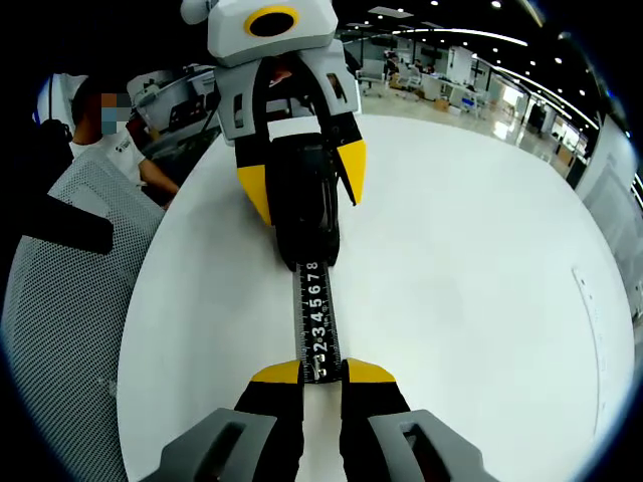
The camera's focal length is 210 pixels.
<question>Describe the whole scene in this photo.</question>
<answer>Two robot-style grippers are at a smooth table, with a numbered measuring strip stretched between them. One gripper holds a dark case at the far end, while the other is at the near end of the strip. A person sits off to the left, and a bright room with desks and boxes is in the background.</answer>
<question>How far into the scene is the point at [479, 332], counting from the camera?</question>
<answer>13.0 cm</answer>
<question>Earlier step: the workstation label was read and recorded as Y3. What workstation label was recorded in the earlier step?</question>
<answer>The recorded workstation label was Y3.</answer>
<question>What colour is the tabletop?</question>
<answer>White</answer>
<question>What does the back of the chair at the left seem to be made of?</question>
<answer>Woven mesh fabric</answer>
